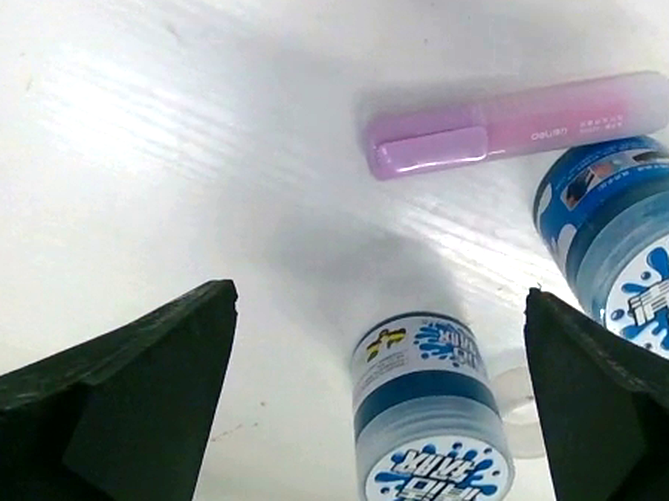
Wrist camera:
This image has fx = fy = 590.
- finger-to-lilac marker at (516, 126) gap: 10.4 cm
